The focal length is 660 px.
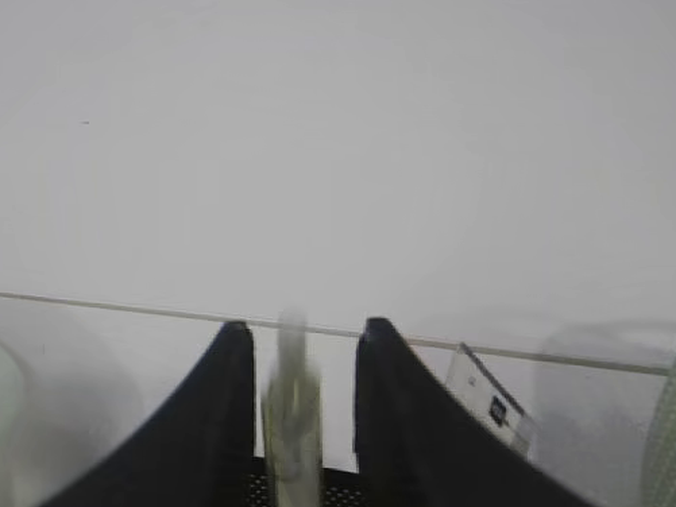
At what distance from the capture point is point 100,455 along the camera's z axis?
295 mm

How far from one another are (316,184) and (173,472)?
362 mm

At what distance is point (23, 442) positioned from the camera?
29.7 cm

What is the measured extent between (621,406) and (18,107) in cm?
43.7

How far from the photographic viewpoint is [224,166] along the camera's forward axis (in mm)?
438

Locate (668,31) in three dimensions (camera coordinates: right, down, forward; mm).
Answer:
(297, -200, 600)

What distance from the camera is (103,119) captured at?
0.470 m

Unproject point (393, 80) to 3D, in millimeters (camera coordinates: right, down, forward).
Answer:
(45, -139, 525)

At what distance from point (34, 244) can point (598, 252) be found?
1.079 feet

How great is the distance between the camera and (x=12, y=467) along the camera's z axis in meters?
0.289

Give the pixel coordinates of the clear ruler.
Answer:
[293,428]

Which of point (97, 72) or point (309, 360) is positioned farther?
point (97, 72)

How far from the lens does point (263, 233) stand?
1.296 feet

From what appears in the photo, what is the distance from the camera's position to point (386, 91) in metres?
0.513

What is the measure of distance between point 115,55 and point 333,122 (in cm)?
20.1

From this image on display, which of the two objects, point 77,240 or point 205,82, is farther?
point 205,82

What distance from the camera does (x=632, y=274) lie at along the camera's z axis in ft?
1.269

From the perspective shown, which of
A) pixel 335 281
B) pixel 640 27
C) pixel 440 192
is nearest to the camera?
pixel 335 281
